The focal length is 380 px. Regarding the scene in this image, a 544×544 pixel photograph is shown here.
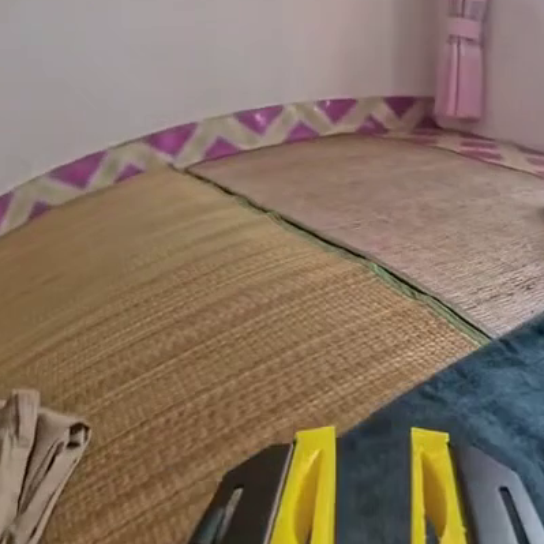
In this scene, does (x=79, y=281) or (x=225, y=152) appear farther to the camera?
(x=225, y=152)

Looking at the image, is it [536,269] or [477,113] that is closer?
[536,269]

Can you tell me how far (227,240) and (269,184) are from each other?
1.638ft

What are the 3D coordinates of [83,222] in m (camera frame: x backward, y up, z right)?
(-1.396, 0.219, -0.680)

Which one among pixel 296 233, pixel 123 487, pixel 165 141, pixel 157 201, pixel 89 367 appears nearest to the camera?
pixel 123 487

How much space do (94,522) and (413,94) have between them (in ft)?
9.136

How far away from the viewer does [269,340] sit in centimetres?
52.2

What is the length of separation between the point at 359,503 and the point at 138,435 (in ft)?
0.884

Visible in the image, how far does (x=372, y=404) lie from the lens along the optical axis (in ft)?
1.247

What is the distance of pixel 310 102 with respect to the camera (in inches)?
87.84

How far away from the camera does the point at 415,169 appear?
1374 mm

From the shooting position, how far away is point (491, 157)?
161.8 cm

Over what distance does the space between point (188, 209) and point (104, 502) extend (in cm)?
96.0

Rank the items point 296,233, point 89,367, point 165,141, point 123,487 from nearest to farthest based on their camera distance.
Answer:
point 123,487 < point 89,367 < point 296,233 < point 165,141

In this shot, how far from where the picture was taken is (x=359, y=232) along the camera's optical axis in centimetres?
84.0

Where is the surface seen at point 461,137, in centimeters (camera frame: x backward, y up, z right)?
(-214.6, 87.9, 103.9)

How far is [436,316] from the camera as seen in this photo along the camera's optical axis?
0.511 meters

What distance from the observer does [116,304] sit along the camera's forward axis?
2.402 ft

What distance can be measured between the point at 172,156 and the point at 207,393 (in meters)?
1.786

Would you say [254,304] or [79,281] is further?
[79,281]

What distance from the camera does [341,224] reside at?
35.45 inches

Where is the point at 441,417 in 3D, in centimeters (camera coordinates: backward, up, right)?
(-33.0, -13.6, 16.4)

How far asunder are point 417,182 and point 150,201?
2.947 feet
